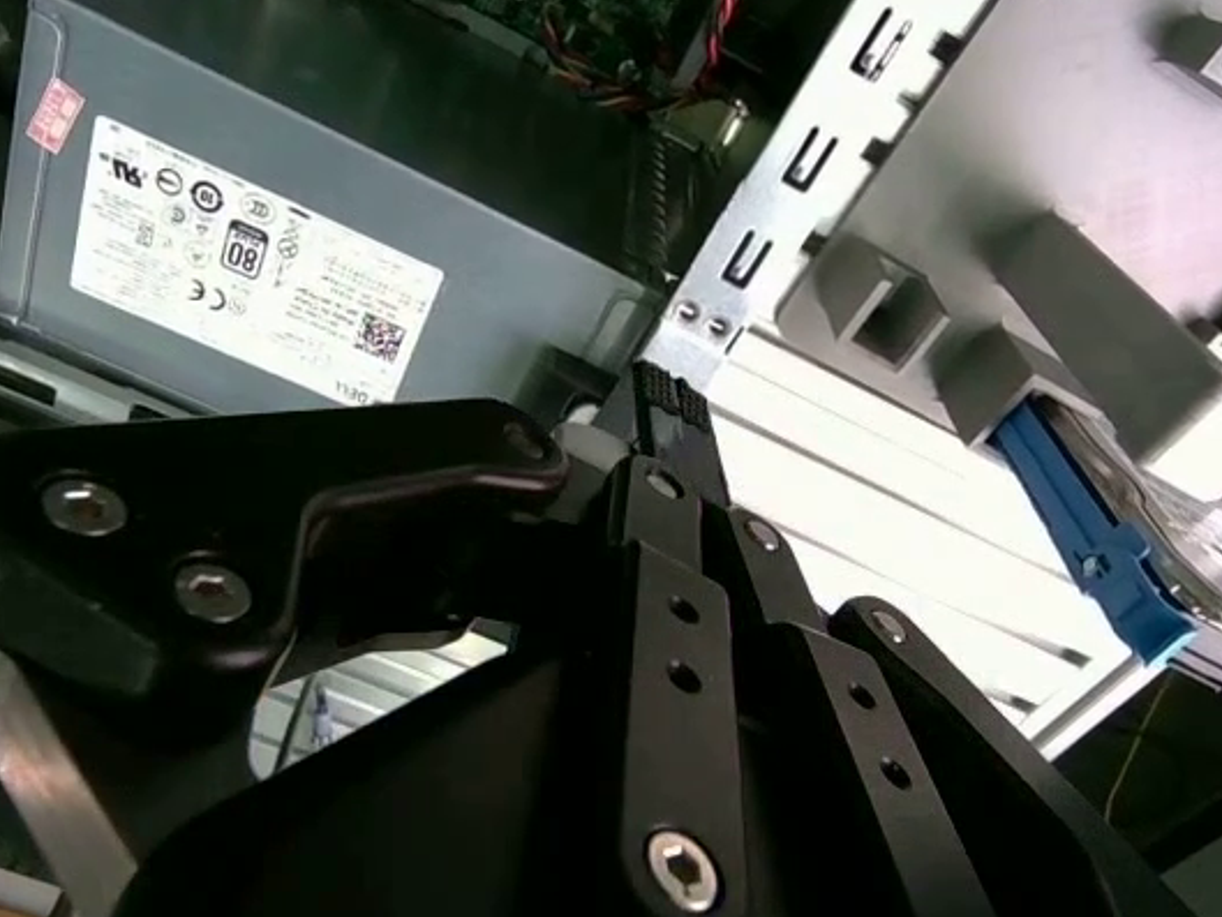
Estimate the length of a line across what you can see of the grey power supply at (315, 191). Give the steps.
Actual size ~ 14.3 cm
Edge pixels: (8, 155), (650, 231)
Apparent size = sqrt((650 - 8)**2 + (231 - 155)**2) = 646 px
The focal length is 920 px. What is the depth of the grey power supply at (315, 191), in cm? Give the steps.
Depth = focal length * actual size / apparent size = 920 * 14.3 / 646 = 20.4 cm
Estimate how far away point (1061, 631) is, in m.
0.46
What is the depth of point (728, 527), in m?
0.12
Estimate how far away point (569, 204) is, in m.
0.22
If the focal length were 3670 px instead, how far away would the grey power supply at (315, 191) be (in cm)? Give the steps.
Depth = focal length * actual size / apparent size = 3670 * 14.3 / 646 = 81.2 cm
